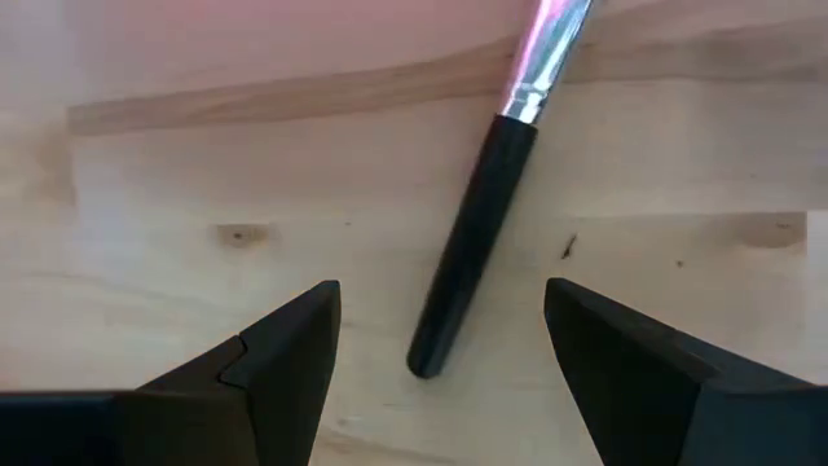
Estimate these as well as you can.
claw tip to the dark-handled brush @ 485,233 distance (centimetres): 2
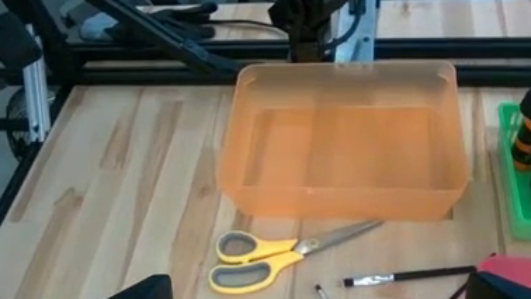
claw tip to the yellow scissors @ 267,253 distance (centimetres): 39
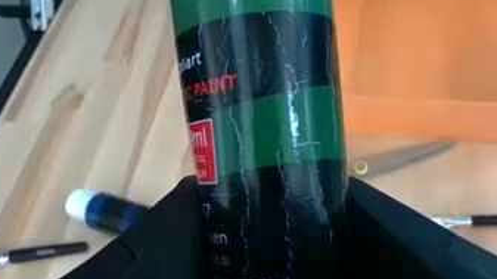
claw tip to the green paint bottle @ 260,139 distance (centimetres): 3
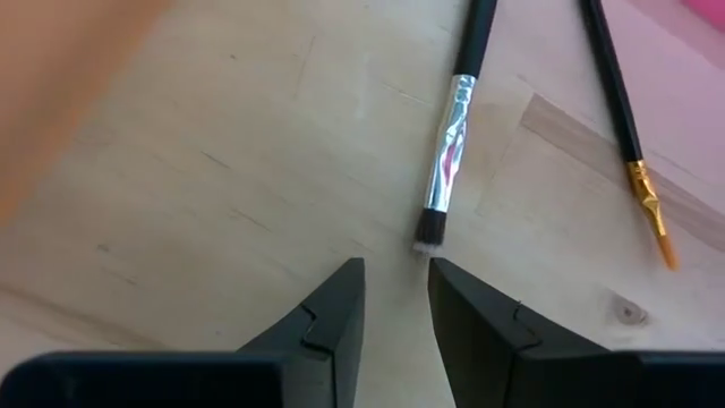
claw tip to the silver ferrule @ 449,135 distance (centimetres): 4
